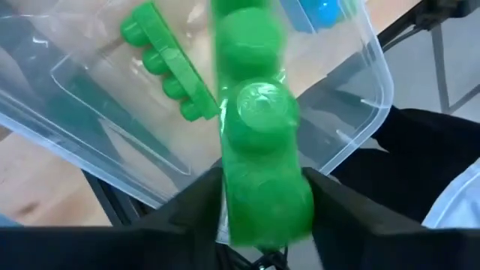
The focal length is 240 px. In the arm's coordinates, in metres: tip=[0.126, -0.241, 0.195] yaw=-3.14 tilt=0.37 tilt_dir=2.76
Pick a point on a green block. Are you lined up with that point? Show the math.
Green block: at (259, 150)
Spot straight below the gripper: (264, 179)
Offset right in the image ≈ -0.010 m
Offset up in the image ≈ 0.025 m
Image right, in the arm's axes = (cos(yaw), sin(yaw)) = (cos(-3.14), sin(-3.14)) = (-1.000, -0.002)
Image up, in the arm's axes = (-sin(yaw), cos(yaw)) = (0.002, -1.000)
Move = offset right × image right + offset up × image up = -0.010 × (-1.000, -0.002) + 0.025 × (0.002, -1.000) = (0.010, -0.025) m
Target = tip + move = (0.126, -0.241) + (0.010, -0.025) = (0.136, -0.266) m
Distance to move = √(0.010² + (-0.025)²) = 0.027 m
Lined up (within 0.02 m)? 0.027 ≥ 0.02, so no
